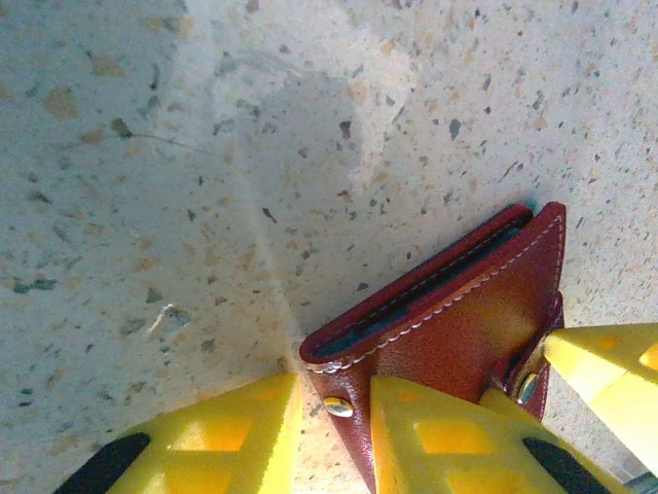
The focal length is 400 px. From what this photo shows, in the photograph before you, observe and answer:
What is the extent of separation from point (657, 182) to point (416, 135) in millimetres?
124

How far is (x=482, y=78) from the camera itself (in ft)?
0.277

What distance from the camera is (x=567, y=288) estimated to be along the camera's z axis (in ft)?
0.477

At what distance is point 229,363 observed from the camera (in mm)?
81

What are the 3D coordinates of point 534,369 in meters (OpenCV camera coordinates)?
(0.065, 0.039, 0.125)

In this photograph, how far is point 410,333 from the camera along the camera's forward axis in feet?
0.291

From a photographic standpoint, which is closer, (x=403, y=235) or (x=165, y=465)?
(x=165, y=465)

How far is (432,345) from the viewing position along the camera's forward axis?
9.4 cm

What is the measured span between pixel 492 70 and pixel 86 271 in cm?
8.7

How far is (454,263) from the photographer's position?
0.100m

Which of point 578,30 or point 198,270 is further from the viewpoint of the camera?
point 578,30

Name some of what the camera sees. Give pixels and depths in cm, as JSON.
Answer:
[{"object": "card holder", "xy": [463, 309], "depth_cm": 9.5}]

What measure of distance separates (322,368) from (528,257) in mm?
60

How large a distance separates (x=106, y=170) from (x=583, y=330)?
0.420 feet

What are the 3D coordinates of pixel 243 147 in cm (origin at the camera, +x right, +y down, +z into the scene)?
(-1.4, -1.6, 6.5)

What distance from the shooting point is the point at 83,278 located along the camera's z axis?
0.198 ft

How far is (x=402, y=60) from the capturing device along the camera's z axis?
7.3 centimetres

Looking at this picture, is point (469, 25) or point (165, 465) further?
point (469, 25)
